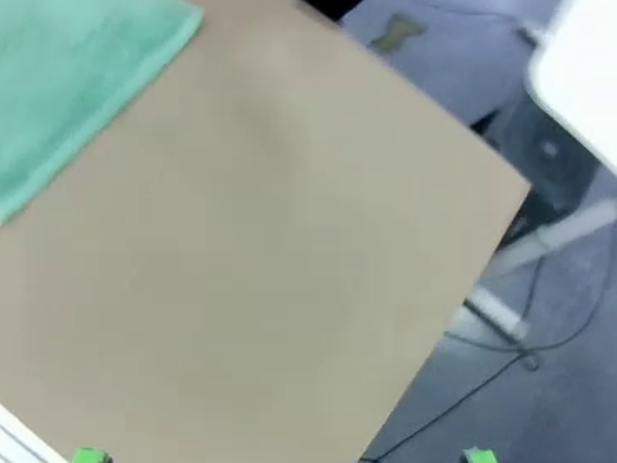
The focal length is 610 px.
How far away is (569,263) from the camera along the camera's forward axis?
1796 millimetres

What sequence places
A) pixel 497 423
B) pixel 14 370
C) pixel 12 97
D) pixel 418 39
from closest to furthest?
pixel 14 370
pixel 12 97
pixel 497 423
pixel 418 39

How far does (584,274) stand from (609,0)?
3.547 ft

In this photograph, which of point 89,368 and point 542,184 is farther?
point 542,184

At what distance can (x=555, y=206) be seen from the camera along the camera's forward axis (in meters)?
1.329

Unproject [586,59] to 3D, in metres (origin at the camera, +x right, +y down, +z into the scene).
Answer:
(0.435, -0.278, 0.864)

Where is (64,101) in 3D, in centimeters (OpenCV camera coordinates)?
(-27.7, -15.4, 64.8)

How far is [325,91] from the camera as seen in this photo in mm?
728

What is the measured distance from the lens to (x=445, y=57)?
1.898m

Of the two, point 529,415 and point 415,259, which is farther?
point 529,415

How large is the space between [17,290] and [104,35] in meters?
0.321

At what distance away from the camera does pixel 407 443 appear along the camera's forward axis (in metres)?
1.528

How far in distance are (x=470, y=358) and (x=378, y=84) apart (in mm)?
1099

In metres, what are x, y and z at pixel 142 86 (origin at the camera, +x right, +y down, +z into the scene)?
(-0.190, -0.172, 0.676)

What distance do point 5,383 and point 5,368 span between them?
0.015m

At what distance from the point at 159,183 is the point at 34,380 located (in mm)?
248

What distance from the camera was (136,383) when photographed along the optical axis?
58.1 cm

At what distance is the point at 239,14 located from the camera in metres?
0.736

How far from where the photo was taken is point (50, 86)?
2.134 ft

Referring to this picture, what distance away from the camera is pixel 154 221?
2.079 ft

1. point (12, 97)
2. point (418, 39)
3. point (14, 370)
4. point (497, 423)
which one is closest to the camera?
point (14, 370)

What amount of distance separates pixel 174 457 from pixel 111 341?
134 millimetres
